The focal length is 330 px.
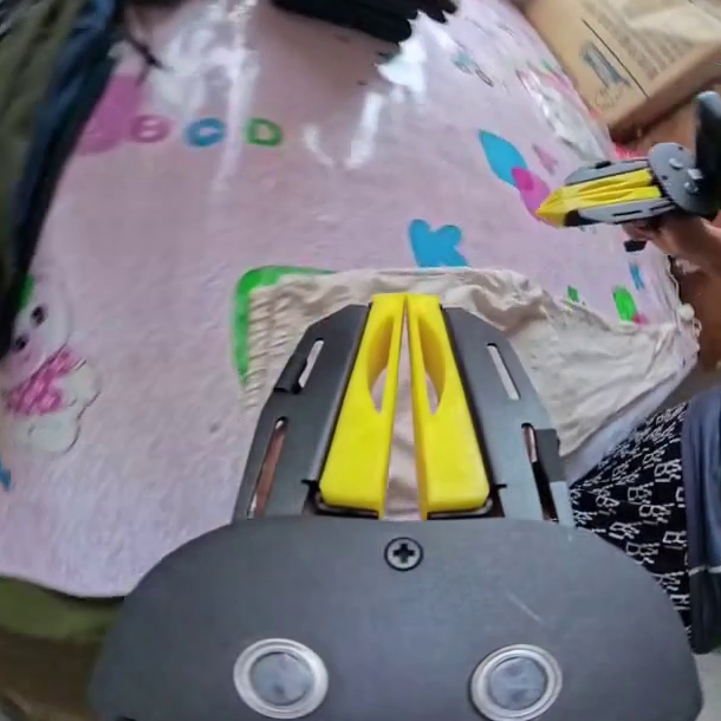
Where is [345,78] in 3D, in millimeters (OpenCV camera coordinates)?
(-36, -449, 413)

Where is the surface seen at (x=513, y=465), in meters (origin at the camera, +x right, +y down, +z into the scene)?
(0.033, 0.024, 0.068)

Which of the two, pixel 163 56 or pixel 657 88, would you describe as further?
pixel 657 88

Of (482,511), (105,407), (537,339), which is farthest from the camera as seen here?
(537,339)

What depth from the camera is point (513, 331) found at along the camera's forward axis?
0.44 metres

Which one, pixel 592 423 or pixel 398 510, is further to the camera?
pixel 592 423

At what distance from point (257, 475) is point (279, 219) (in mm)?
308

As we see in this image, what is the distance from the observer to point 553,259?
1.806 feet

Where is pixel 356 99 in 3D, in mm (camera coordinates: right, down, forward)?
(-16, -399, 413)

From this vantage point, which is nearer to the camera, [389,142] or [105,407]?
[105,407]

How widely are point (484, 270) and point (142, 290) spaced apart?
408 mm

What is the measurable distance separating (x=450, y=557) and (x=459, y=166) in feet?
1.92

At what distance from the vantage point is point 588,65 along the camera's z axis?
3.258ft

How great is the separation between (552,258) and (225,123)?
1.952ft

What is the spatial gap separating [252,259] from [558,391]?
458 mm

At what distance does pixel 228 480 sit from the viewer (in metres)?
0.25

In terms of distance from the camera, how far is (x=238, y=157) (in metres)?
0.31

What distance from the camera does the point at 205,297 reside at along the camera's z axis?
0.906 feet

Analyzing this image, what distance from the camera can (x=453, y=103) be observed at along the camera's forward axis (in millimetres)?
532

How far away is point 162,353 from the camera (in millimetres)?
256

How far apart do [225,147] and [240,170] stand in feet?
0.13

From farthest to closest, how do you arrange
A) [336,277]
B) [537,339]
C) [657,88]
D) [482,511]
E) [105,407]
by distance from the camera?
[657,88]
[537,339]
[336,277]
[105,407]
[482,511]

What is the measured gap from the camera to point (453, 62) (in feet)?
1.94
